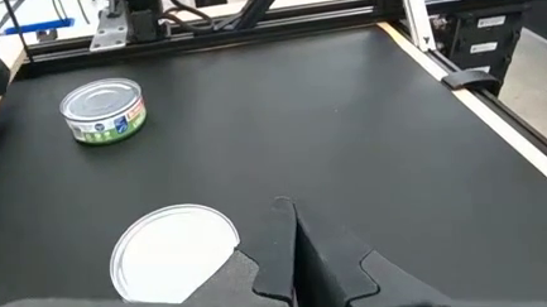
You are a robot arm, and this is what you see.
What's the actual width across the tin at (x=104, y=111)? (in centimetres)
7.9

